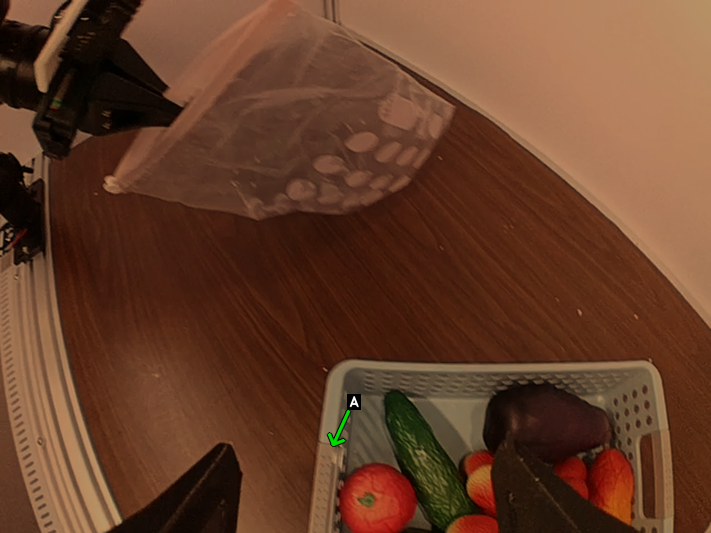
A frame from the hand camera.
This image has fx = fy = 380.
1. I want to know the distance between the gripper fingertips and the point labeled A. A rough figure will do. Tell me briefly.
It's 17 centimetres.
